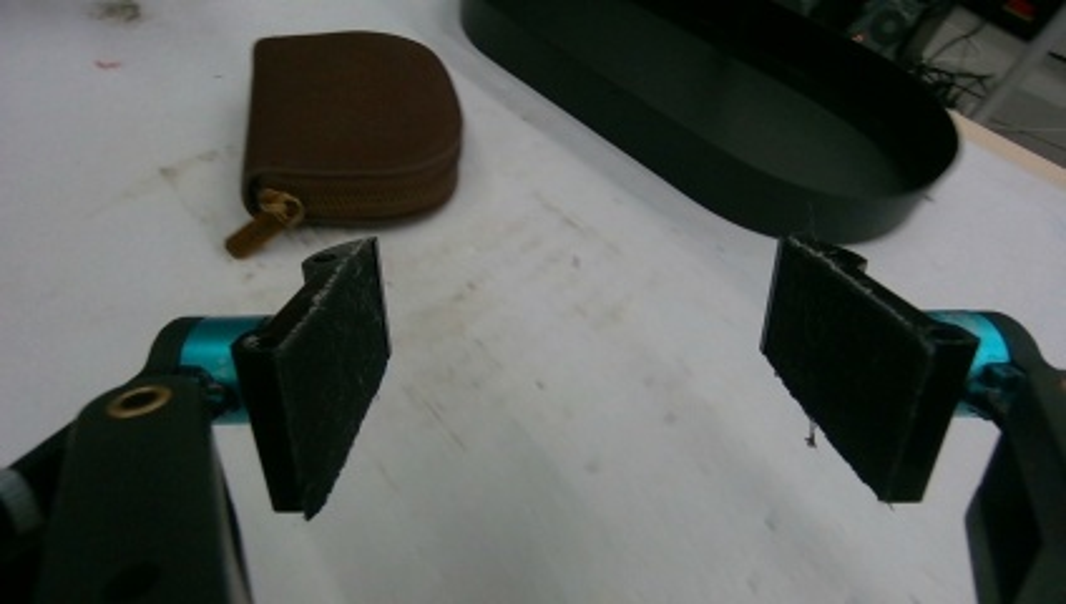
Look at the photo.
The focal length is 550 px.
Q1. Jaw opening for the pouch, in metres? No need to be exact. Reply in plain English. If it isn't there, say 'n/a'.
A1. Just about 0.08 metres.

